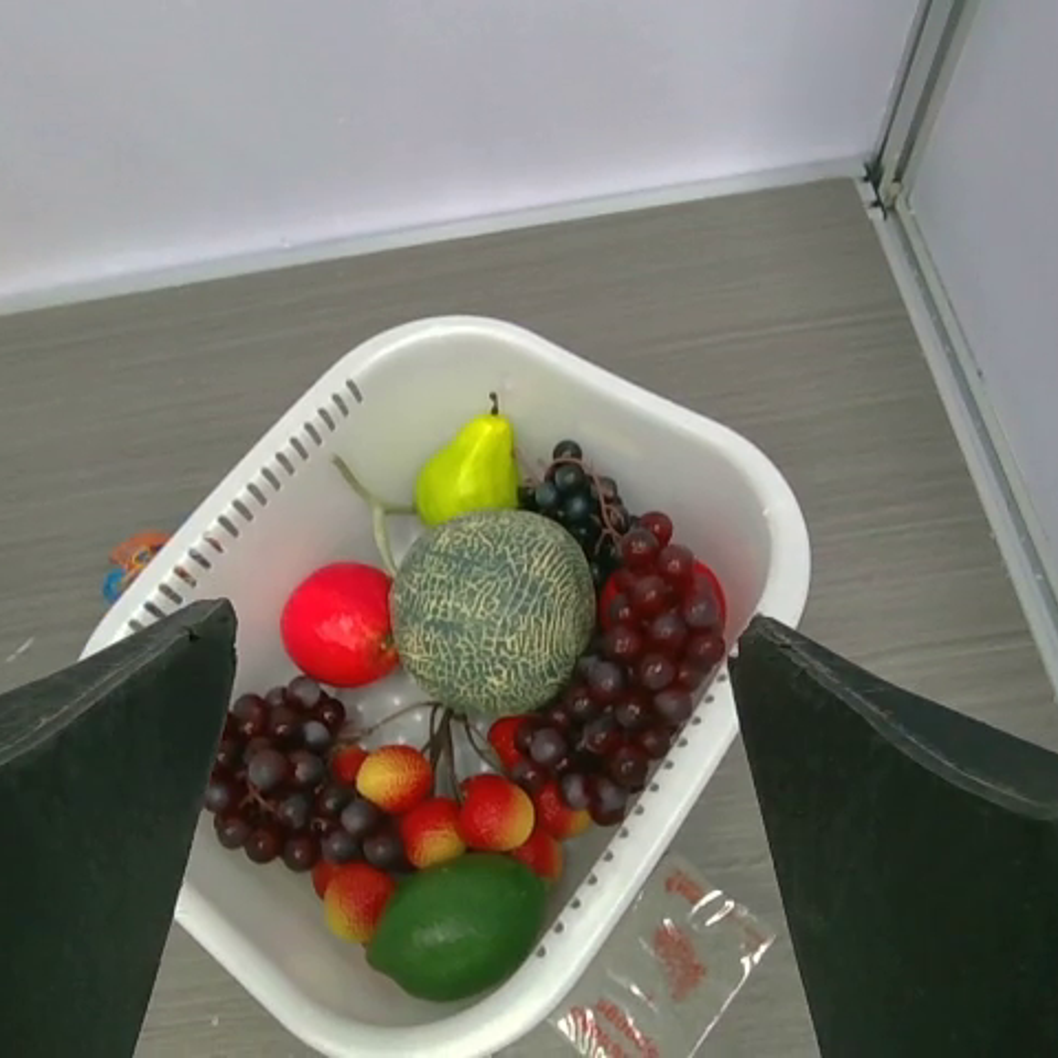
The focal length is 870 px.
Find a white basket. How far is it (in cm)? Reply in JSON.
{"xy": [283, 516], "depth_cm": 50.1}
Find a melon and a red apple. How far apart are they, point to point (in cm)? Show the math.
Melon: pixel (494, 585), depth ≈ 45.0 cm
Red apple: pixel (338, 629), depth ≈ 50.5 cm
Offset across the image ≈ 9.6 cm
Depth offset = 50.5 − 45.0 = 5.5 cm
Distance = √(offset across the image² + depth offset²) = √(9.6² + 5.5²) = 11.1 cm
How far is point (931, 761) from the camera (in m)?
0.084
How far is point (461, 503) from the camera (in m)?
0.541
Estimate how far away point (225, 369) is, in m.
0.703
